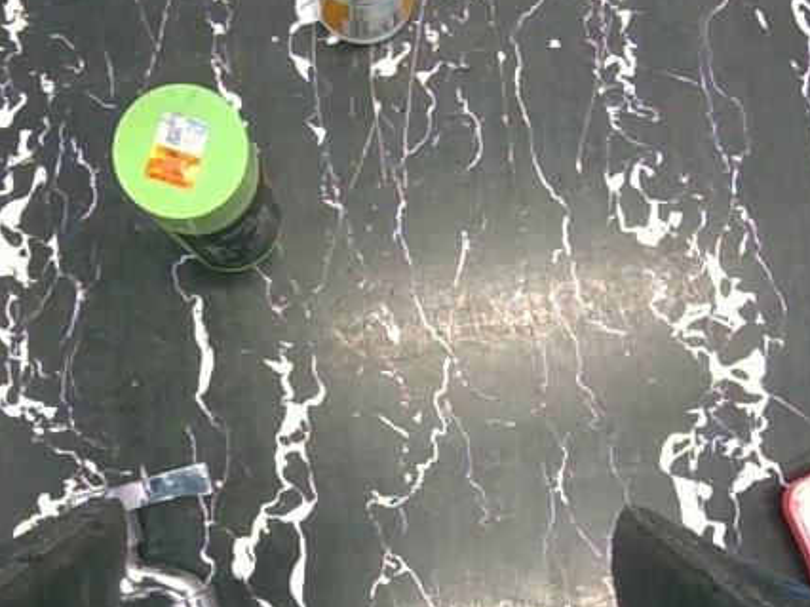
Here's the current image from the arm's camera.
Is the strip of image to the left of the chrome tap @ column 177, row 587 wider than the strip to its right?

no

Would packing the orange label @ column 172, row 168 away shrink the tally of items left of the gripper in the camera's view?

yes

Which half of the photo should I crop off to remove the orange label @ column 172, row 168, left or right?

left

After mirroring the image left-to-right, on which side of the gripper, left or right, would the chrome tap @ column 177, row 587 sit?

right

